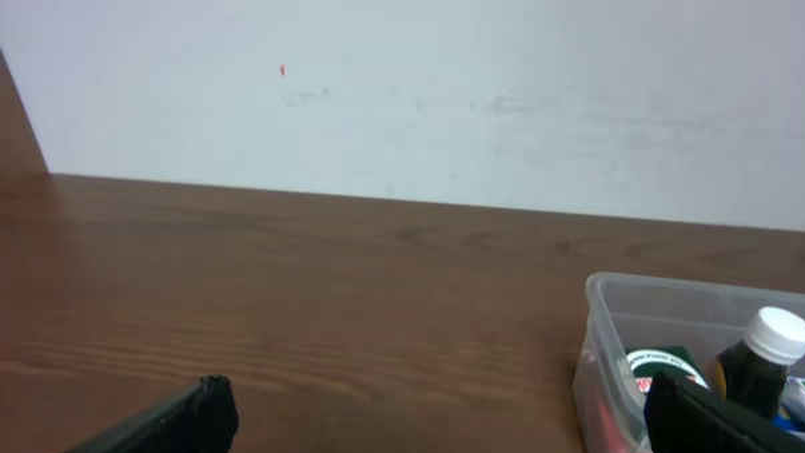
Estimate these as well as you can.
Taken left-right from the claw, the white cap is located 202 mm right.
From the hand's current position, the container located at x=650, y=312 is to the right.
The axial distance from the jaws to the container is 198 mm.
The approach-axis offset between the TCP and the white cap is 129 mm.
